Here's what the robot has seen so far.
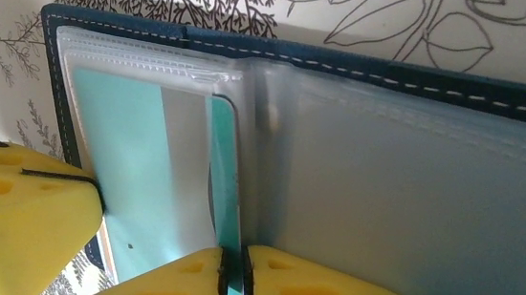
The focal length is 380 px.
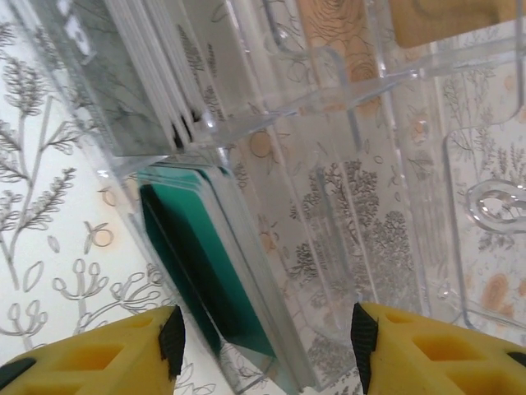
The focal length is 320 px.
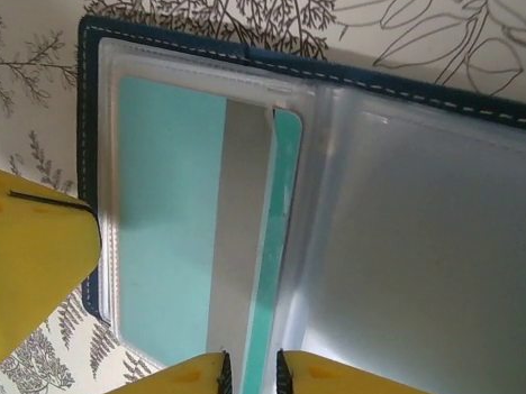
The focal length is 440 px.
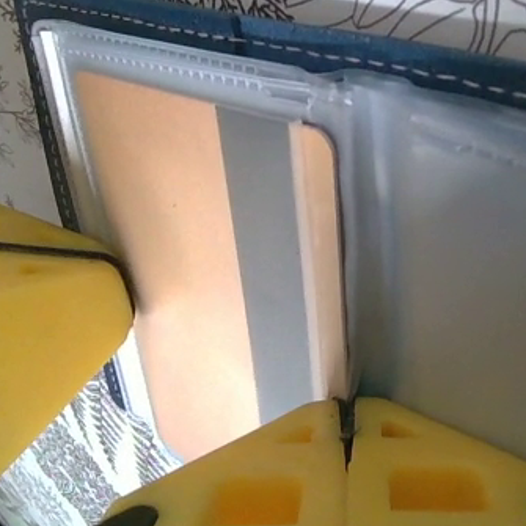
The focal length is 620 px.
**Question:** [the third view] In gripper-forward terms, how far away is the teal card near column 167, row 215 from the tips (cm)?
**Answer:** 3.8

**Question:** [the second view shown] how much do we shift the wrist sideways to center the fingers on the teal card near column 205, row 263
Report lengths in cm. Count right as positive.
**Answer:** -2.0

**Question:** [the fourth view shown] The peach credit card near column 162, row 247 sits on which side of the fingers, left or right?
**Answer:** left

